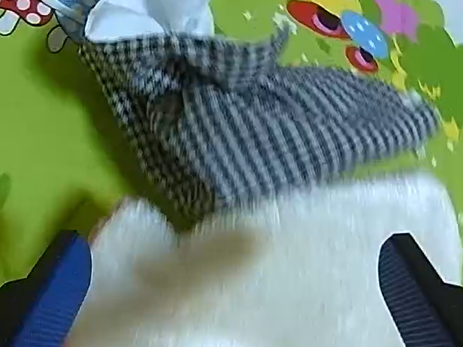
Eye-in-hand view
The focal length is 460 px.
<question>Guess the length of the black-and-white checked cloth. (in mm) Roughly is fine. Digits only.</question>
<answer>130</answer>
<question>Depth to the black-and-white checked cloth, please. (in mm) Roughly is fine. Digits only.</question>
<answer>155</answer>
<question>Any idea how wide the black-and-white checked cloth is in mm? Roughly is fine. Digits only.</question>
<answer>53</answer>
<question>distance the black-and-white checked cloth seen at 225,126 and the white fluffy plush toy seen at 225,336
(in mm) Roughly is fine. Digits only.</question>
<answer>82</answer>
